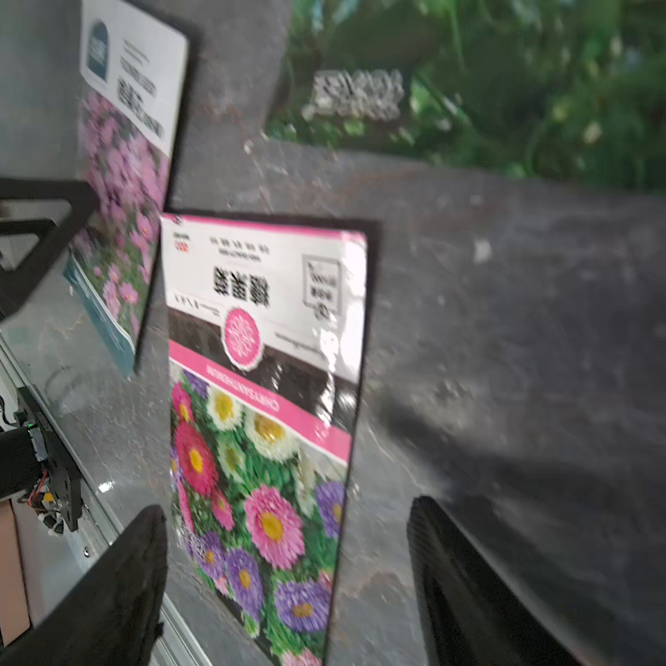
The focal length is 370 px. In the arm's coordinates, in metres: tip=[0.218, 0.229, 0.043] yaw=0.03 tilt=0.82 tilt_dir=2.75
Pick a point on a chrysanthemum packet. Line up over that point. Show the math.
Chrysanthemum packet: pixel (265, 285)
Where the gripper would land: (362, 479)
Offset right in the picture ~ -0.041 m
Offset up in the picture ~ 0.056 m
Picture right, in the arm's axes = (cos(yaw), sin(yaw)) = (cos(0.03), sin(0.03)) = (1.000, 0.030)
Picture up, in the arm's axes = (-sin(yaw), cos(yaw)) = (-0.030, 1.000)
Move = offset right * picture right + offset up * picture up = -0.041 * (1.000, 0.030) + 0.056 * (-0.030, 1.000) = (-0.043, 0.055) m
Goal = tip + move = (0.218, 0.229) + (-0.043, 0.055) = (0.175, 0.284) m
Length of the move = sqrt((-0.043)**2 + 0.055**2) = 0.070 m
Already lined up (within 0.02 m)? 0.070 >= 0.02, so no
